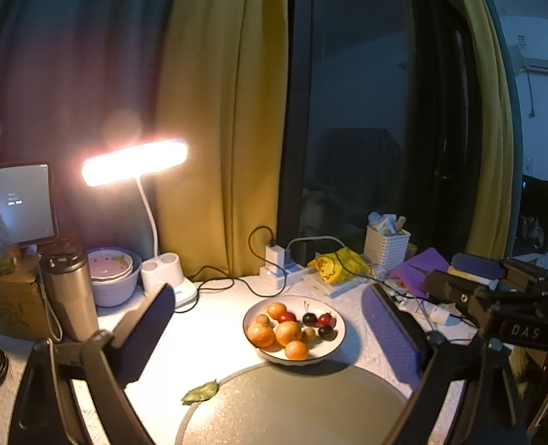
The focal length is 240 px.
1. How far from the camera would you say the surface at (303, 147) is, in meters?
0.606 m
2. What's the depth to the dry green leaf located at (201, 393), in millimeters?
261 mm
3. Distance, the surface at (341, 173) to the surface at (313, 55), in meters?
0.368 m
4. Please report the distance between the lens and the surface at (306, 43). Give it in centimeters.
51.3 cm
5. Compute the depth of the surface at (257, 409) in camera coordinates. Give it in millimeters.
248 mm
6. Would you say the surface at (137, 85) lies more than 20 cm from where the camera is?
yes
